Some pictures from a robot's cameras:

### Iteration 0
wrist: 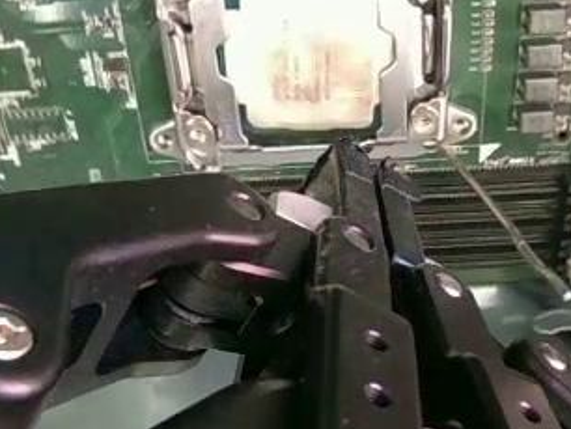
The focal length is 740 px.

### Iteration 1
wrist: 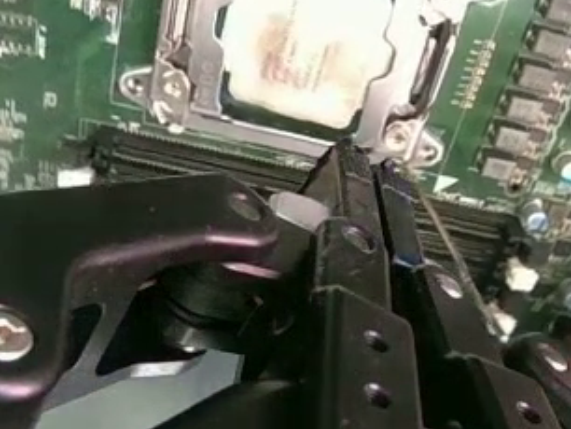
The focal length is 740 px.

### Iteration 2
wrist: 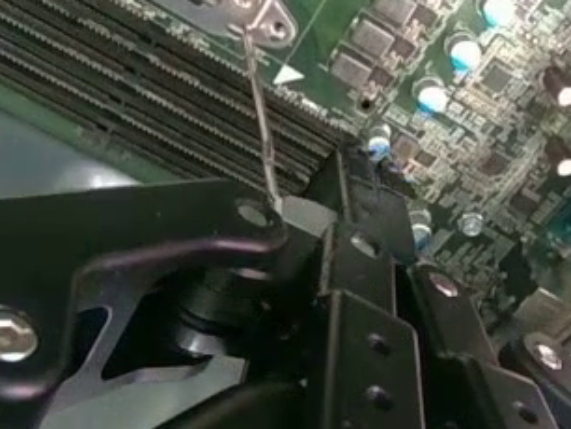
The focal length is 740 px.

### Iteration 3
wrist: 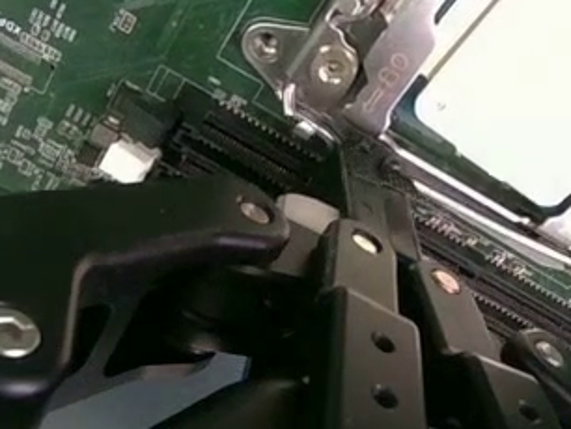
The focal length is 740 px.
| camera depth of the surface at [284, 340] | 11 cm |
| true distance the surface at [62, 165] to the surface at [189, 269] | 7 cm |
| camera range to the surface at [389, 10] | 13 cm |
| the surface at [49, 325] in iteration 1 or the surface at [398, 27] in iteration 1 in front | The surface at [49, 325] in iteration 1 |
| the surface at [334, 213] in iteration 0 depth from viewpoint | 13 cm |
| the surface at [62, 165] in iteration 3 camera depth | 16 cm |
